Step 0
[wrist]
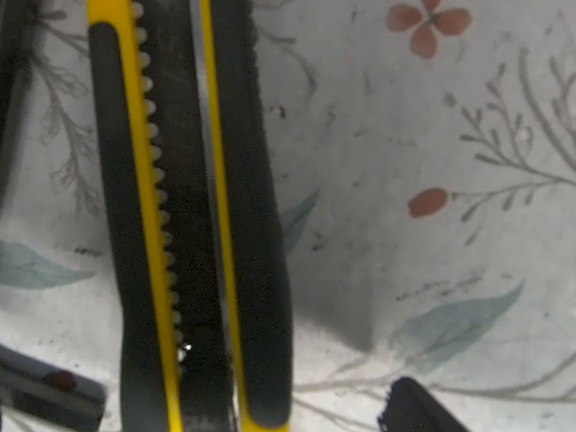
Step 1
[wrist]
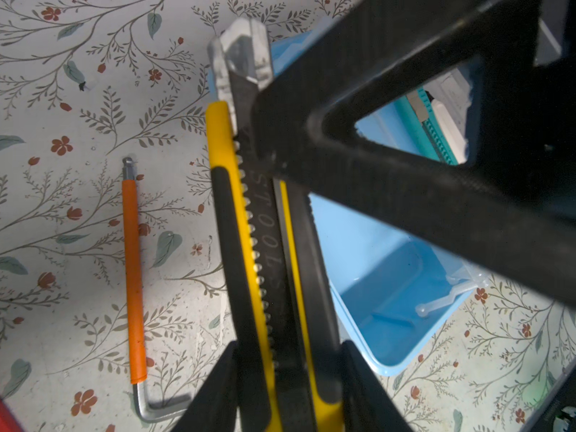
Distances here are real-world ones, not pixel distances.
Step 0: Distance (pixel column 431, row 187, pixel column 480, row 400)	53 millimeters
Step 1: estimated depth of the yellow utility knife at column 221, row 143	75 millimeters
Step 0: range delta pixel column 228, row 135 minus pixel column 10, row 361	-35 millimeters
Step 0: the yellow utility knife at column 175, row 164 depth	83 millimeters
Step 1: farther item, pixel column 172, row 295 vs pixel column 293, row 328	Pixel column 172, row 295
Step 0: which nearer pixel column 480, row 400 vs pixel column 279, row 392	Pixel column 279, row 392
